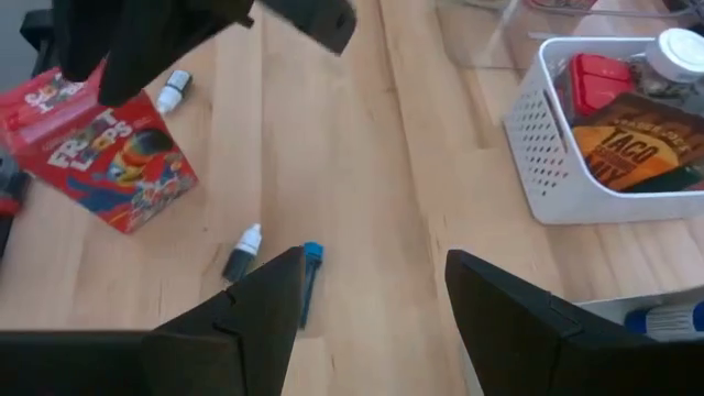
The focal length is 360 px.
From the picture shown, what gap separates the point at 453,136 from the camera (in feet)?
1.156

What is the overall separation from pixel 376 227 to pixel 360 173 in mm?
53

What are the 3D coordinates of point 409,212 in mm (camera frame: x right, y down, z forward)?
(54, 11, 315)

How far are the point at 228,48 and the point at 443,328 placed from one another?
0.342m

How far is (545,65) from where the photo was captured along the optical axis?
283 millimetres

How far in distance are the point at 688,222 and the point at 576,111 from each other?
0.176 meters

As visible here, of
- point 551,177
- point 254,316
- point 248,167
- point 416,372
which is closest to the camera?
point 254,316

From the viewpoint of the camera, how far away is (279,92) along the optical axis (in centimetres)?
35.6

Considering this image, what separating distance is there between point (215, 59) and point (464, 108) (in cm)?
26.2

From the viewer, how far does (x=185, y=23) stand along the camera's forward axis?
0.161 m

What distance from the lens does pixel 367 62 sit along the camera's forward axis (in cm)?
38.2

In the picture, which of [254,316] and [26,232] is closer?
[254,316]

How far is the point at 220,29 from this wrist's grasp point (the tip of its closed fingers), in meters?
0.145

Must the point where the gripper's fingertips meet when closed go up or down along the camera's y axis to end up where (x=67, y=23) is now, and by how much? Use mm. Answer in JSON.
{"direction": "up", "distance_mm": 96}

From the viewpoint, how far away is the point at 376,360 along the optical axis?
0.869 ft

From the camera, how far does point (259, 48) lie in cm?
37.7

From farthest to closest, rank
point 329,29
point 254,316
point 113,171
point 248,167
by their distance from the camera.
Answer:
point 248,167
point 113,171
point 329,29
point 254,316

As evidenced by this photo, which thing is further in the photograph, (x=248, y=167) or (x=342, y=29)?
(x=248, y=167)

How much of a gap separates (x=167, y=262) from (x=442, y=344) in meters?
0.224

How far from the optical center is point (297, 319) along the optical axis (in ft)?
0.320

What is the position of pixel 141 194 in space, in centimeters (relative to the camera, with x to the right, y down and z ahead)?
(-15.6, -0.4, 26.7)

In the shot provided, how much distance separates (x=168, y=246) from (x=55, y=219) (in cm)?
9.6

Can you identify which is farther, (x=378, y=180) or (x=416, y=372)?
(x=378, y=180)

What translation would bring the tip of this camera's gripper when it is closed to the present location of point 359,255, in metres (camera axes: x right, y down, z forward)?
(-0.002, 0.028, 0.187)

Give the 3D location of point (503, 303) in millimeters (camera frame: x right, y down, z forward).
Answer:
(32, 21, 74)

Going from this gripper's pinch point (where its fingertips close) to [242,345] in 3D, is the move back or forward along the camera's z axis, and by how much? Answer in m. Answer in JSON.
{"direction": "back", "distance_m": 0.048}

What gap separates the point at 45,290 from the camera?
0.866 ft
